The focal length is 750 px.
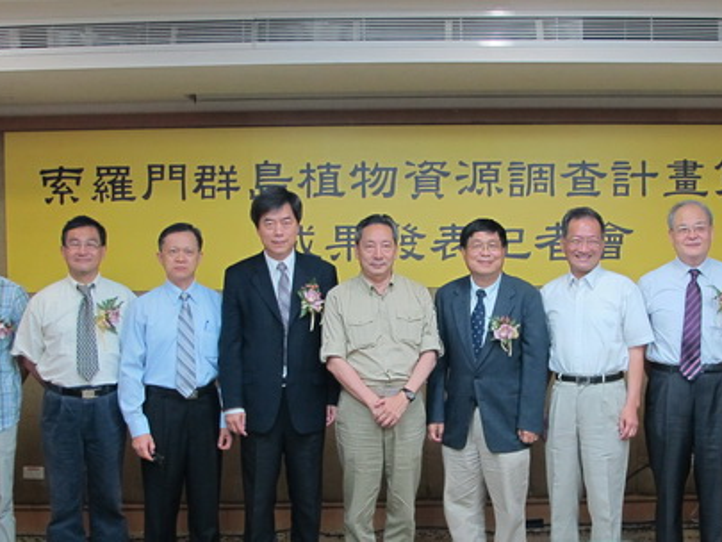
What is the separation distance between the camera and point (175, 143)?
4.01 m

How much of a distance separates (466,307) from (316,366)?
0.65 m

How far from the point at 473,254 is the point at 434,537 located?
5.64 ft

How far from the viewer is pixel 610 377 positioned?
3.07 metres

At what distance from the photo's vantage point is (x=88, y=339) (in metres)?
3.16

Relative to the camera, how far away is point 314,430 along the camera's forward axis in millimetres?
3045

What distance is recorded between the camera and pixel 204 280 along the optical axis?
13.2 ft

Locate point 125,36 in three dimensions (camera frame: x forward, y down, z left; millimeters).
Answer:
(3187, -998, 1003)

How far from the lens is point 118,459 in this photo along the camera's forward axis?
3211 mm

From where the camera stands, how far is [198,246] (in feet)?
10.3

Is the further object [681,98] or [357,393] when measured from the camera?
[681,98]

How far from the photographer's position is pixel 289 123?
400cm

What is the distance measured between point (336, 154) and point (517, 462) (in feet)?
6.12

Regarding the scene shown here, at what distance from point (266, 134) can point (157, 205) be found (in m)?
0.70

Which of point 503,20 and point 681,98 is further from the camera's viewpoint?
point 681,98

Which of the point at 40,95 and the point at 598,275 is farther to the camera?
the point at 40,95

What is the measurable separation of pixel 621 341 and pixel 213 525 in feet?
6.05

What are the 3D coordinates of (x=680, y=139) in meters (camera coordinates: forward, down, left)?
(4.04, -0.70, -1.69)

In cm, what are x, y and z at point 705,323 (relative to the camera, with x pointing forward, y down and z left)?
(317, 22, -143)

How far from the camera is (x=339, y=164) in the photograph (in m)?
4.01

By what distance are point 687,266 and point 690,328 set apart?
275 millimetres
